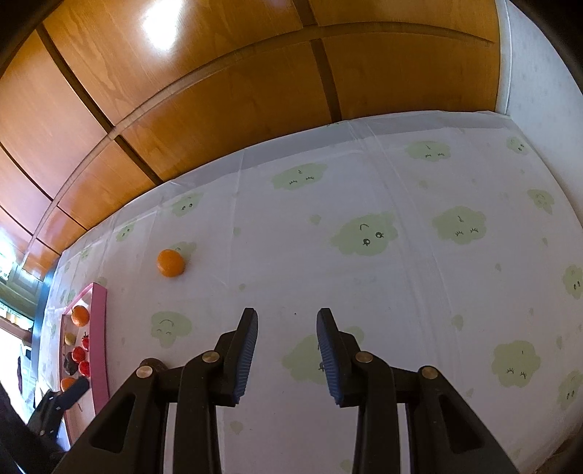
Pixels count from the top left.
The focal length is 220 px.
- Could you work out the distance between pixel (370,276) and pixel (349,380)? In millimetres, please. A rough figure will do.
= 131
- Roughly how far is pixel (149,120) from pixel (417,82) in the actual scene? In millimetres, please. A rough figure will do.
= 465
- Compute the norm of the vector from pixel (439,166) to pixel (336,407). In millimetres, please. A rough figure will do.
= 285
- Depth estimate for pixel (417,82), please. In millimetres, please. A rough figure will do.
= 242
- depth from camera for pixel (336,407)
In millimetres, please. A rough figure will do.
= 142
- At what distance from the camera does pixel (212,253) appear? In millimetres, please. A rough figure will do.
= 254
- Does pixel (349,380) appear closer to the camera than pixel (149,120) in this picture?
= Yes
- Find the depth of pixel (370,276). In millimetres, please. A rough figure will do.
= 186
